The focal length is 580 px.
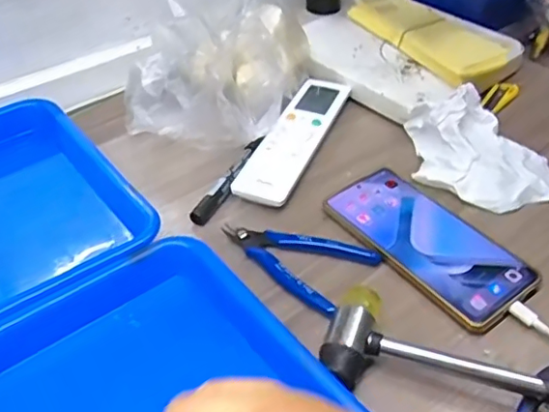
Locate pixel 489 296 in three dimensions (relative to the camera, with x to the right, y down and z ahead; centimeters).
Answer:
(15.2, 6.4, 40.8)

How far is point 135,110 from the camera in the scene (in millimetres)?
522

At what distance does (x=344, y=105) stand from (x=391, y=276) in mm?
220

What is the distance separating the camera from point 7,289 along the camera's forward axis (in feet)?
1.418

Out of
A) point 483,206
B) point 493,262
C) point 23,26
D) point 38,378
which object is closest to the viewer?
point 38,378

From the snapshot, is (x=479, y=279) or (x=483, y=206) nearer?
(x=479, y=279)

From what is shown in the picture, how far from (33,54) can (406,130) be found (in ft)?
1.254

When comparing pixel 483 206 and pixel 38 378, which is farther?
pixel 483 206

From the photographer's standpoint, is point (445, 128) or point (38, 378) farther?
point (445, 128)

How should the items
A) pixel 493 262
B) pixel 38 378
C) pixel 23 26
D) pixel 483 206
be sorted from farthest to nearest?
pixel 23 26 → pixel 483 206 → pixel 493 262 → pixel 38 378

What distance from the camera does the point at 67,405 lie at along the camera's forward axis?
0.381 meters

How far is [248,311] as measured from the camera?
382mm

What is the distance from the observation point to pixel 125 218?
0.470 m

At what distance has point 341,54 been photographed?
2.083 feet

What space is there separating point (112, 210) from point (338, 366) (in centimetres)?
23.6

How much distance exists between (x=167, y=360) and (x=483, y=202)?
285 mm

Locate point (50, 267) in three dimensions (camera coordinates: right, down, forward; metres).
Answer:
(-0.174, 0.048, 0.449)

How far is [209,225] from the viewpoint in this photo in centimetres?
47.4

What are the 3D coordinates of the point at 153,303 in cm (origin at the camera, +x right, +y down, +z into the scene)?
(-8.7, 6.9, 41.2)

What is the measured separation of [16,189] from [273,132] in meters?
0.244

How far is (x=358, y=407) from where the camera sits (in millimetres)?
331

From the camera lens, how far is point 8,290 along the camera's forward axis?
16.97 inches

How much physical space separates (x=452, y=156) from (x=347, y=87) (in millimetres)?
142
